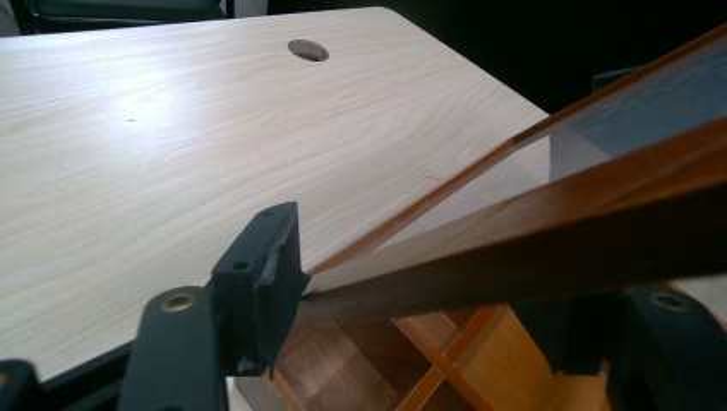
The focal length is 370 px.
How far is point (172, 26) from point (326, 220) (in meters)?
0.286

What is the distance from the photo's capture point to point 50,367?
0.172 metres

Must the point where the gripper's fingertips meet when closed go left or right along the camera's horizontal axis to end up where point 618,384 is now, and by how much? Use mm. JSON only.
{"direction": "right", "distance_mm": 37}

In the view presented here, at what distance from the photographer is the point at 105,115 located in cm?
28.1

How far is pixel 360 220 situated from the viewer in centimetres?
29.0

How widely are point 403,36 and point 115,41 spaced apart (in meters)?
0.377

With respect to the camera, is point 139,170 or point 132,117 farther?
point 132,117

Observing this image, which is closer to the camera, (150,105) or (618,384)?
(618,384)

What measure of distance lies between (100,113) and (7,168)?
0.238 ft

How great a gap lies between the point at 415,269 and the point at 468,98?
46.8 cm

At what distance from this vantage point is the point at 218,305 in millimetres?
71

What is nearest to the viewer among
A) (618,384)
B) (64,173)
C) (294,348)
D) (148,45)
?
(618,384)

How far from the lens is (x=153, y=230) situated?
0.762ft

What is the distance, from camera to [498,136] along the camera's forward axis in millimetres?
445

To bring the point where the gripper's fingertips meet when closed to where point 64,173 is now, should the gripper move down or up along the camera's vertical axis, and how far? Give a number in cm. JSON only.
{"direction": "up", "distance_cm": 2.8}

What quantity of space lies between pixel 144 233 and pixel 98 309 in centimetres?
5.1

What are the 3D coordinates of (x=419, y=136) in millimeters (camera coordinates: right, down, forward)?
(58, -74, 393)

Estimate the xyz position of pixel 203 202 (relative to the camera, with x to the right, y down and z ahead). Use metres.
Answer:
(-0.111, -0.002, 0.257)

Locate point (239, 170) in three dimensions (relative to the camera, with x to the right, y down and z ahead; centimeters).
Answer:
(-9.6, -2.7, 28.6)

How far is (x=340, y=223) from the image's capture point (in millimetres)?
281

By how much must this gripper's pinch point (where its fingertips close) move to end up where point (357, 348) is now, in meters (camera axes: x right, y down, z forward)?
(-0.013, 0.076, 0.105)

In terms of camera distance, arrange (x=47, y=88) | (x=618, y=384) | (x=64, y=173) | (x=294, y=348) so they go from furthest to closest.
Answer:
(x=47, y=88)
(x=64, y=173)
(x=294, y=348)
(x=618, y=384)

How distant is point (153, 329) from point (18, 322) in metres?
0.183

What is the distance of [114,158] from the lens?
0.259 meters

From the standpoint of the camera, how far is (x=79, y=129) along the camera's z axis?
0.266 metres

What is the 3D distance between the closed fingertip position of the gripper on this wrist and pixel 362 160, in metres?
0.231

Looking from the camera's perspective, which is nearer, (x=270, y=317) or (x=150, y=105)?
(x=270, y=317)
